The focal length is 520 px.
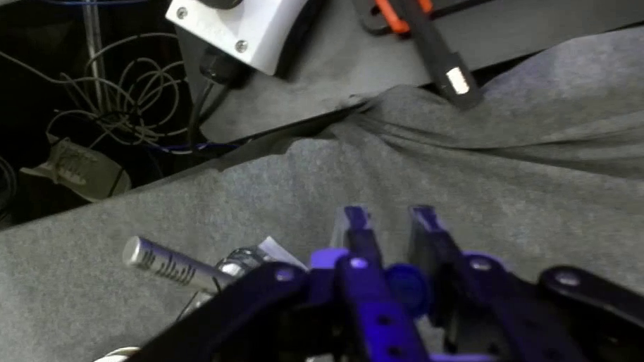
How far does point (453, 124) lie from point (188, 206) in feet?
0.68

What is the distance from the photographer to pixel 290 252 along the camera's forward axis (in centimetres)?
37.6

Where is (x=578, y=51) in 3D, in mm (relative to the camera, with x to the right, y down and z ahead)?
(149, -76, 310)

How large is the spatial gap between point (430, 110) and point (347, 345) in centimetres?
24.6

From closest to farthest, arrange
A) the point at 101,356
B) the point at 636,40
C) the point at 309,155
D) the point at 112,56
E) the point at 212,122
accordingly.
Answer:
the point at 636,40
the point at 309,155
the point at 212,122
the point at 101,356
the point at 112,56

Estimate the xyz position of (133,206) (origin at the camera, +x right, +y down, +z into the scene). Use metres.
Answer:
(-0.154, 0.020, 0.416)

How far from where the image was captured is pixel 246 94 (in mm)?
392

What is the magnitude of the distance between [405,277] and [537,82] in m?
0.21

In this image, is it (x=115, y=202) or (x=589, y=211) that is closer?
(x=589, y=211)

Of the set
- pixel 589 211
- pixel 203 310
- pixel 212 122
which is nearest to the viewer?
pixel 203 310

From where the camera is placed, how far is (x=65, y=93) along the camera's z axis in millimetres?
1301

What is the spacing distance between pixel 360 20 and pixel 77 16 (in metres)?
1.17

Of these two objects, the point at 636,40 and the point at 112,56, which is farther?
the point at 112,56

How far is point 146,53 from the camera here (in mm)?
1236

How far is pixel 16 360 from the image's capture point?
446 mm

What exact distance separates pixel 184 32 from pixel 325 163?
15.1 cm

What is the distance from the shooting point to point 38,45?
4.314 ft

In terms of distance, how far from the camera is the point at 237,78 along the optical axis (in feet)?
1.29

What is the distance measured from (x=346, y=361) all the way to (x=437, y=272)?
0.05 metres

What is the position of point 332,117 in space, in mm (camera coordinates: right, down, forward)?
(7, -48, 391)

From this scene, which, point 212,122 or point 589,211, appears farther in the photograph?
point 212,122

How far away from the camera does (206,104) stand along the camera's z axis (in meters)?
0.40

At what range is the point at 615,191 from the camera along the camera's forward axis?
12.76 inches
